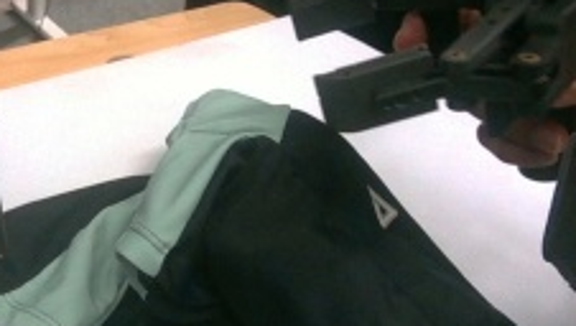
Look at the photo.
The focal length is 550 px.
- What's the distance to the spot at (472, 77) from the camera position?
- 19.0 cm
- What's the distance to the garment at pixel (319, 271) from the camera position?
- 23.0 cm
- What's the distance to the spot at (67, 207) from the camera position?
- 31.4 cm
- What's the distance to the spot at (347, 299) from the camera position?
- 22.6 cm
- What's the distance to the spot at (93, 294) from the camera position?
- 26.7 cm
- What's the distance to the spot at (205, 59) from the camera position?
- 53.2 cm
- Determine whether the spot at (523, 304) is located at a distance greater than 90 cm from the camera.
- no
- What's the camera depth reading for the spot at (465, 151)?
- 50.6 cm
